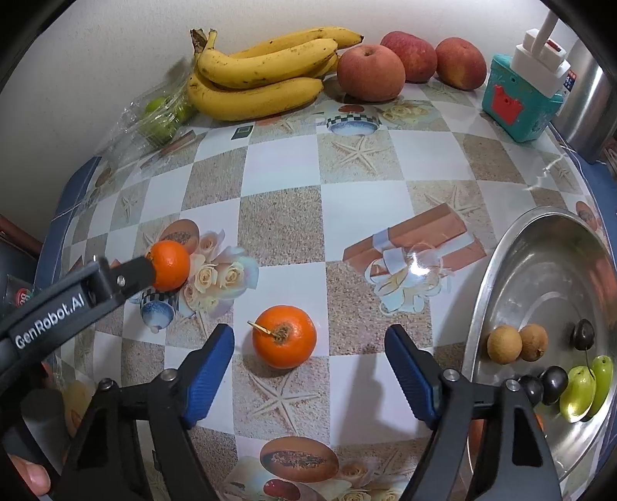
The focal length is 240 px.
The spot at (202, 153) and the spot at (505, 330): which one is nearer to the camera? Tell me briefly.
Going with the spot at (505, 330).

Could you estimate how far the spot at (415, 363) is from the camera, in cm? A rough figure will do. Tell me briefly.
Approximately 8 cm.

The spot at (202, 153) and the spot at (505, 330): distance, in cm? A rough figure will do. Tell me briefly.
31 cm or so.

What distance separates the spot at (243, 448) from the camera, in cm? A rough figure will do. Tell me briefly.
I'd estimate 13 cm.

